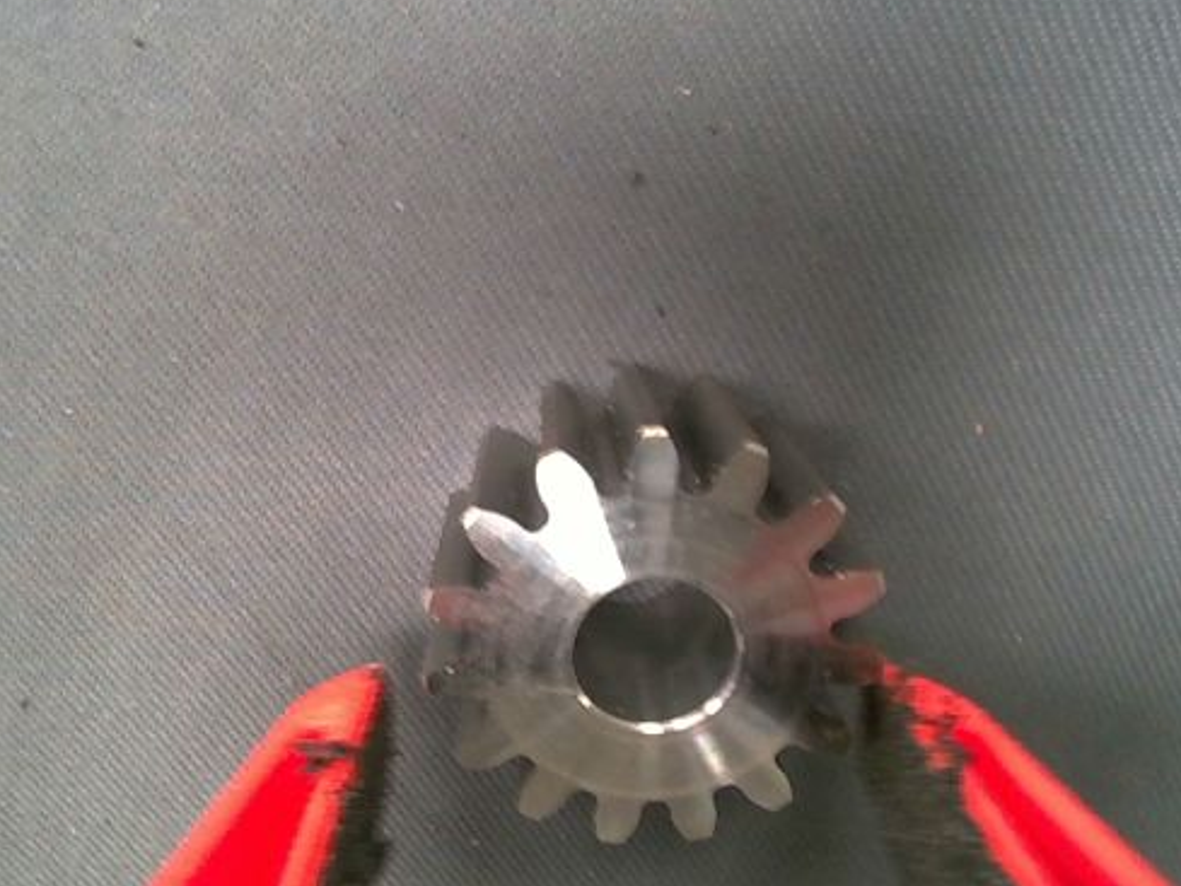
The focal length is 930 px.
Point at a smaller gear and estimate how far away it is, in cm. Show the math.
Location: (648, 621)
Endpoints: (594, 823), (717, 383)
Size in the image = √((717 − 594)² + (823 − 383)²) = 457 px
Physical size ≈ 4.5 cm
Distance from the camera = focal length × physical size ÷ size in the image = 930 × 4.5 ÷ 457 = 9.2 cm
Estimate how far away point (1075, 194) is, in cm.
9.5
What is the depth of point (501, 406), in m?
0.101
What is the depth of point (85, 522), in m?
0.104
